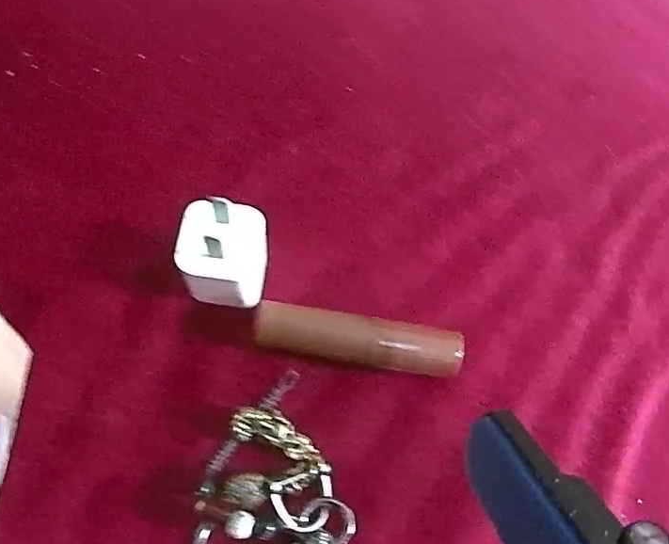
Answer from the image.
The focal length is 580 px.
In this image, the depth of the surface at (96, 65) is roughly 25.1 cm.
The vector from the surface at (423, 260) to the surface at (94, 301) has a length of 12.7 cm.
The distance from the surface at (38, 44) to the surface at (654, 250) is 32.3 cm.
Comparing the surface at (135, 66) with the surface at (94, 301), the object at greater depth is the surface at (135, 66).
